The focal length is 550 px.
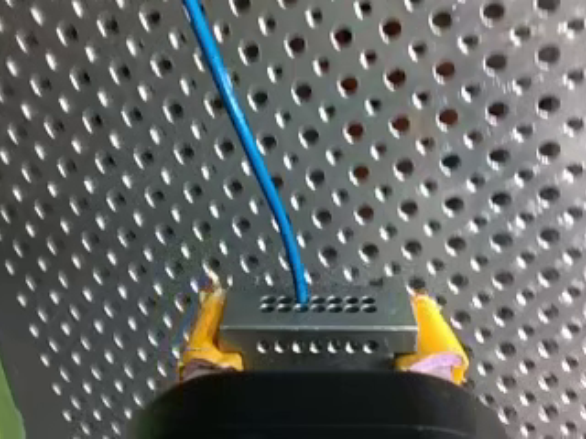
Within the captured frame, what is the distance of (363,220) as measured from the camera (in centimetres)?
26.0

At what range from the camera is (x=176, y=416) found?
0.079 meters

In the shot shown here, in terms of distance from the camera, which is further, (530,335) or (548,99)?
(530,335)

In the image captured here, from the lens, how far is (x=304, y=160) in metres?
0.252

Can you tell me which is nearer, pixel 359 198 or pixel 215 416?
pixel 215 416

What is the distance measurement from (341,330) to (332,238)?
0.502ft

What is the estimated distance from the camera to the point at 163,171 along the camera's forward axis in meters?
0.266

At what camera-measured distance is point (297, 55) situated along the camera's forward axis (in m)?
0.237

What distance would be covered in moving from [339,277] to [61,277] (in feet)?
0.489

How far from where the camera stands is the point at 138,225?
10.97 inches

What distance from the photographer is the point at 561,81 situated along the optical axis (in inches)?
8.79

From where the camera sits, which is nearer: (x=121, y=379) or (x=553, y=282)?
(x=553, y=282)

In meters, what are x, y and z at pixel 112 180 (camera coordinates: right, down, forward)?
(-0.087, -0.019, 0.272)

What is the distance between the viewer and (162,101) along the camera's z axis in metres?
0.254

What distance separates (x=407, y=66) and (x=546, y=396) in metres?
0.180

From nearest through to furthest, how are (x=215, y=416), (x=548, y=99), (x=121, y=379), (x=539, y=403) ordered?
(x=215, y=416) < (x=548, y=99) < (x=539, y=403) < (x=121, y=379)

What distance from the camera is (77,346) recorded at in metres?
0.313

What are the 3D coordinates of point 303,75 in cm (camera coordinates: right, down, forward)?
(0.4, -6.2, 24.0)

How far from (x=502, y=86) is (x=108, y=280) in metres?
0.213

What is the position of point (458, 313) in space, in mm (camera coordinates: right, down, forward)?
(82, 47, 269)

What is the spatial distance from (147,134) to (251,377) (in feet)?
0.649

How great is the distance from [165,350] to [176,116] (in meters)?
0.129

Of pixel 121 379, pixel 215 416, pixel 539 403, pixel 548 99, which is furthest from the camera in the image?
pixel 121 379
